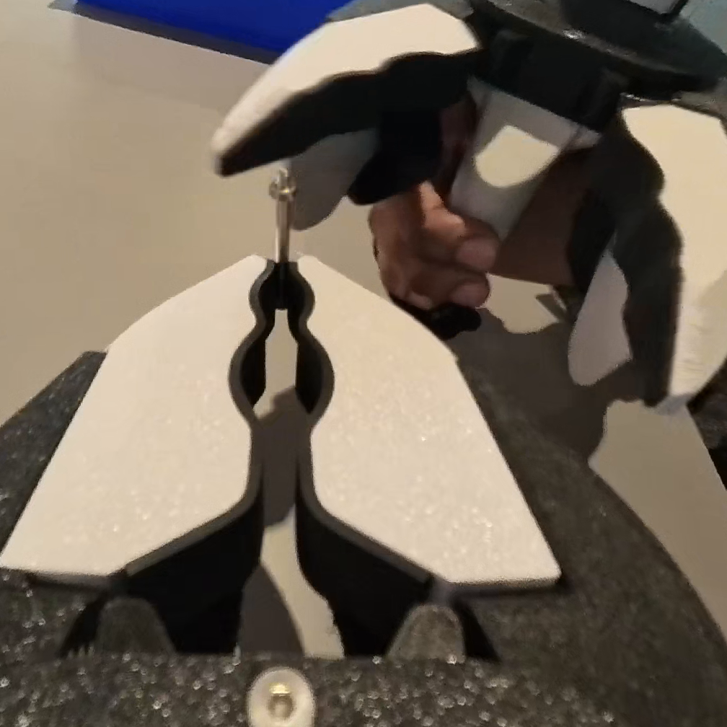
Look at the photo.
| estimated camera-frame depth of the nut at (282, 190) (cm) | 12.8 |
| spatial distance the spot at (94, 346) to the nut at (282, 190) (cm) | 14.7 |
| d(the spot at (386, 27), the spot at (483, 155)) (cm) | 5.3 |
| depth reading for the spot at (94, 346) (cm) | 23.4 |
